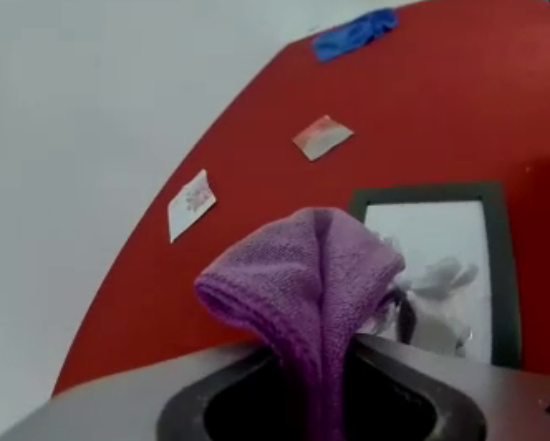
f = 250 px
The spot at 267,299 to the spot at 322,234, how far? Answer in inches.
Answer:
2.0 inches.
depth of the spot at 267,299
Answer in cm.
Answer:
9.0 centimetres.
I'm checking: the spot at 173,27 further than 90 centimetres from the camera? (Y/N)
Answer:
N.
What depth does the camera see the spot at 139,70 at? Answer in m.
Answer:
0.425 metres.
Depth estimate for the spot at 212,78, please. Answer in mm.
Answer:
571 millimetres.
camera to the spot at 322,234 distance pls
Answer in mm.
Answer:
128 millimetres.
